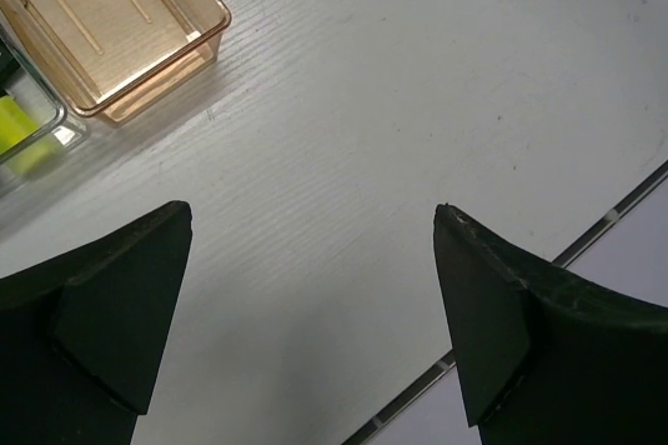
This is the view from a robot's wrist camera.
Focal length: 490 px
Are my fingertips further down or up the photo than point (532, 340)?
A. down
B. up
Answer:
B
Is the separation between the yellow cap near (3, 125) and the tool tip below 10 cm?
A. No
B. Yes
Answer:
A
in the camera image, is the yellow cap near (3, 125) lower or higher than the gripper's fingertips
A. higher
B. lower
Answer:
A
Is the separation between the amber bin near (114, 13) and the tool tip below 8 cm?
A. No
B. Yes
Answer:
A
